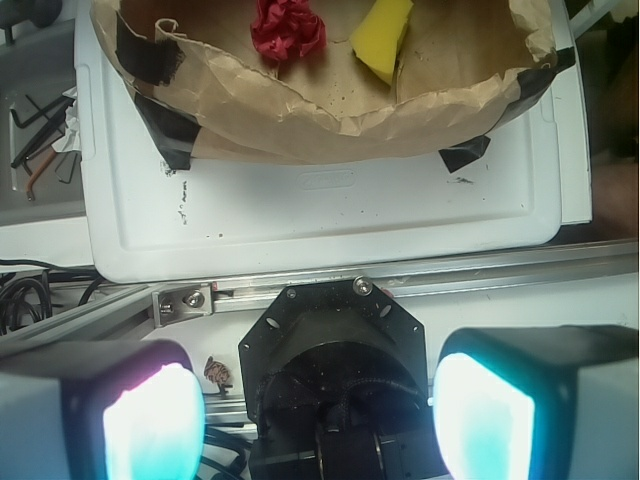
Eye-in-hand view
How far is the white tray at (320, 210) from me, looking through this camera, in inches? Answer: 11.2 in or so.
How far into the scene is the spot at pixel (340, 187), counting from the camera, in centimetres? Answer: About 28.4 cm.
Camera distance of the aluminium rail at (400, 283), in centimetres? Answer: The depth is 28.5 cm.
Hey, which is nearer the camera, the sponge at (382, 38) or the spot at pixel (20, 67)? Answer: The sponge at (382, 38), by the look of it.
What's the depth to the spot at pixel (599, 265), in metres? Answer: Approximately 0.284 m.
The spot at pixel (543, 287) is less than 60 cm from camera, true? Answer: Yes.
